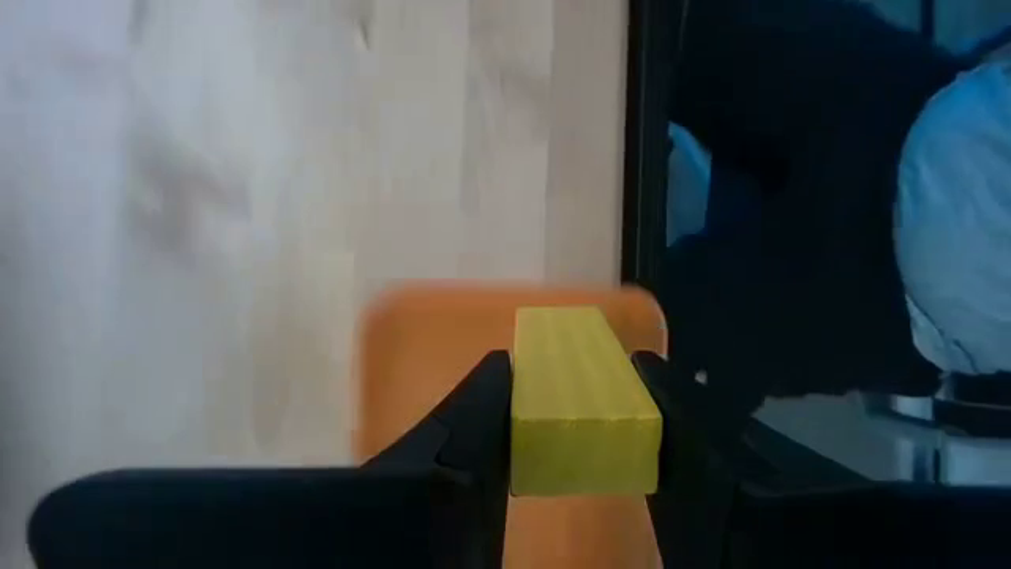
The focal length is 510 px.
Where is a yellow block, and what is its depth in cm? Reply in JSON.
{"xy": [588, 427], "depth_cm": 7.5}
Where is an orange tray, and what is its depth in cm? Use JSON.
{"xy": [436, 324], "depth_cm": 24.2}
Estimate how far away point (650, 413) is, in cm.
8.0
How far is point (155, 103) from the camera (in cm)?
20.1
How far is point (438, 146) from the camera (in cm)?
24.4
